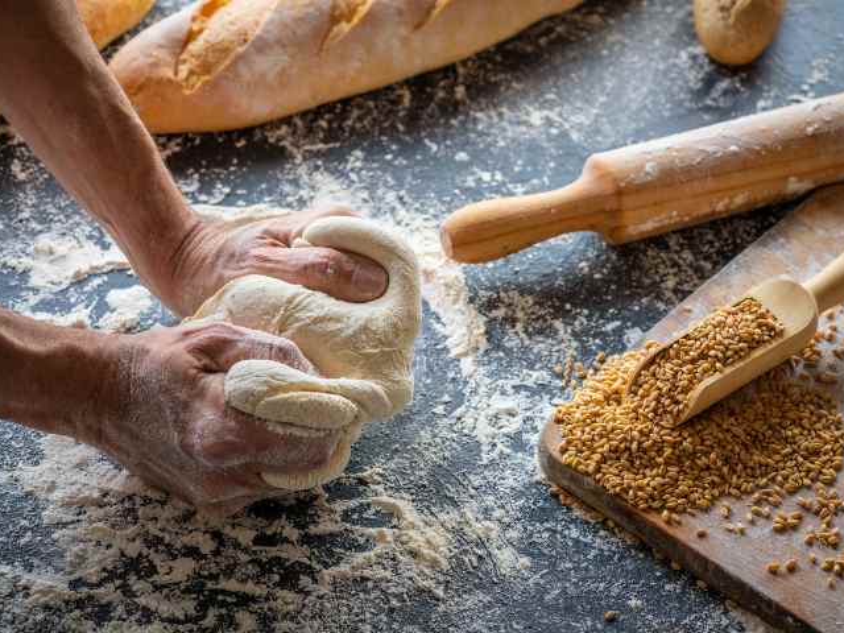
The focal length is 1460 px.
the pile of wheat grains seen at column 733, row 437 → the ball of dough seen at column 330, row 347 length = 0.27 meters
distance between the rolling pin handle seen at column 526, row 219 and the wooden scoop seen at column 794, row 317 = 0.20 meters
point column 302, row 241 distance from viewpoint = 0.92 meters
camera proximity the rolling pin handle seen at column 526, row 219 vs the ball of dough seen at column 330, row 347 = the ball of dough
real distance point column 9, row 244 to point column 634, row 177 = 0.46 meters
